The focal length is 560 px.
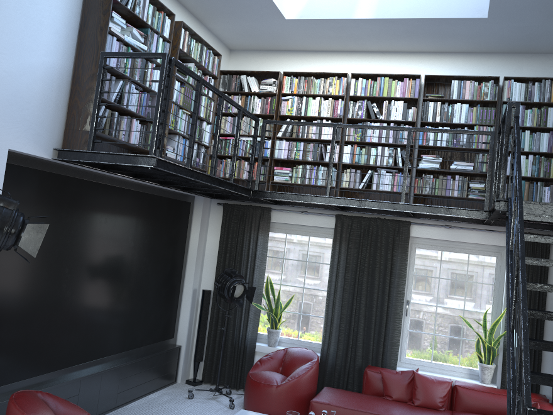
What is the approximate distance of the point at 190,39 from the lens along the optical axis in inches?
242

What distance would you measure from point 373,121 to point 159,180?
2.78 metres

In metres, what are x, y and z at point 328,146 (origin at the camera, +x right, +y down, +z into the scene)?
(0.65, -0.76, 6.94)

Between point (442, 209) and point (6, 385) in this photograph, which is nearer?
point (6, 385)

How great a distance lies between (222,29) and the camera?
23.0ft

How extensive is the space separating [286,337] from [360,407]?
1.72 meters

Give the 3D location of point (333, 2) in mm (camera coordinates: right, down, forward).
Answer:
(646, -2324, 6267)

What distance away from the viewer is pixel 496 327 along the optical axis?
244 inches

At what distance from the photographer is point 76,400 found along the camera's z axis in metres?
5.36

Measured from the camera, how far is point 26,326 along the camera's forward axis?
4.73 meters

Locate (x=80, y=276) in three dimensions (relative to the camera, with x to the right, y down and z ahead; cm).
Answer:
(-186, 65, 533)

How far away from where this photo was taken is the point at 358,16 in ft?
20.2

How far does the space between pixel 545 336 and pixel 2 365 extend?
5.50m

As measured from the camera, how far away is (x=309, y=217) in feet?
23.7

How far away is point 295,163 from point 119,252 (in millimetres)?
2595

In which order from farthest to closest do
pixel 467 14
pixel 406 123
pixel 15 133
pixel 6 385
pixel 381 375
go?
pixel 406 123
pixel 381 375
pixel 467 14
pixel 6 385
pixel 15 133

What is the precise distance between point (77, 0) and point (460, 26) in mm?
3939

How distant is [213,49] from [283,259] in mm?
2814

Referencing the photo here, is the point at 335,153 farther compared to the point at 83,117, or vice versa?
the point at 335,153

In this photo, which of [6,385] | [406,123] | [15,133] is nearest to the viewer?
[15,133]

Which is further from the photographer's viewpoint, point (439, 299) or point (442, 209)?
point (439, 299)

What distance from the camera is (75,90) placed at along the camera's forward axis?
4.75 metres

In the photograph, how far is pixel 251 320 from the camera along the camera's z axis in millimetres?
7193
